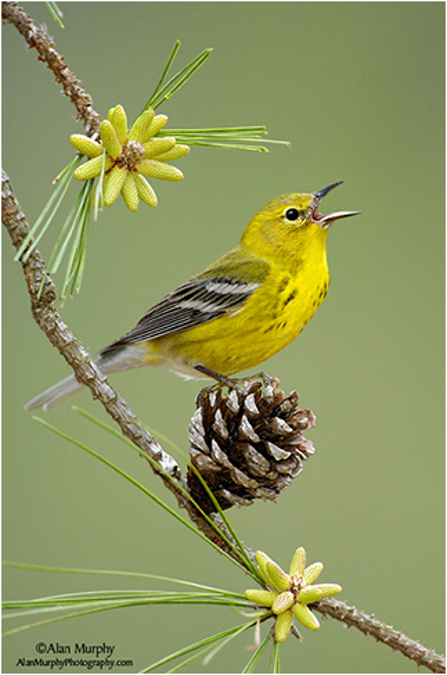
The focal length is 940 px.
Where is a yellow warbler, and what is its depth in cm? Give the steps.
Location: (233, 301)
Edge pixels: (28, 409), (357, 212)
Span in the image = sqrt((357 - 28)**2 + (409 - 212)**2) = 383 px
Real span ~ 12.8 cm
Depth = focal length * real span / span in the image = 940 * 12.8 / 383 = 31.4 cm
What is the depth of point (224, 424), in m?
0.248
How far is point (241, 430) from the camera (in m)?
0.245
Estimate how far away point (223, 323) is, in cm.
30.6
